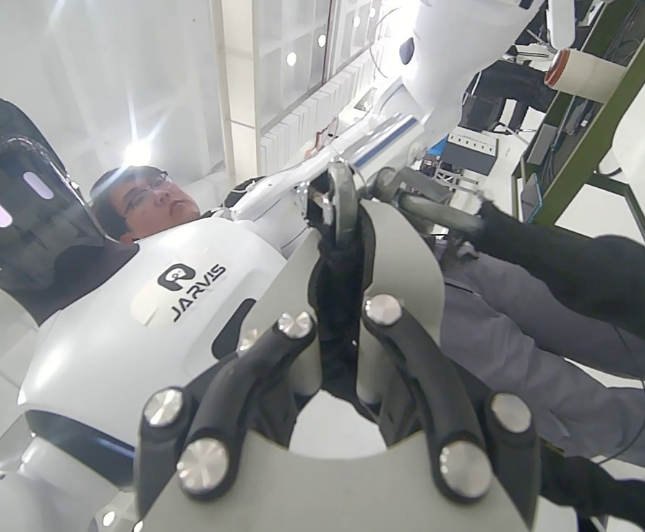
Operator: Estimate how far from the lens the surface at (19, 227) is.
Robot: 14.9 in
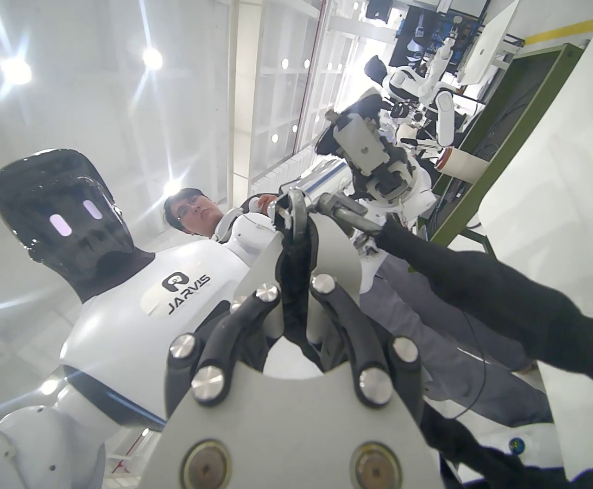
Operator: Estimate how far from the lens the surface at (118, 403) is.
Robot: 9.9 in
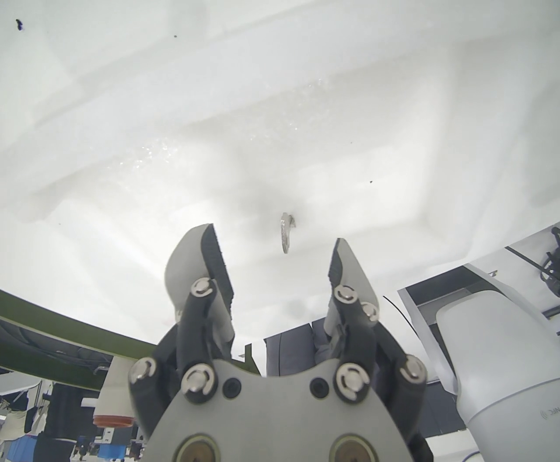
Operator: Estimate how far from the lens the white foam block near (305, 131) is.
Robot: 4.7 in
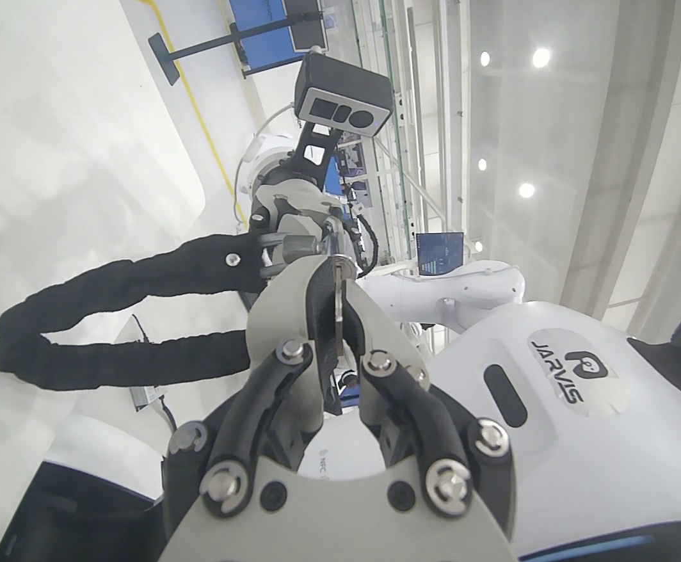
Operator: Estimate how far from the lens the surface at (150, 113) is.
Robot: 19.1 in
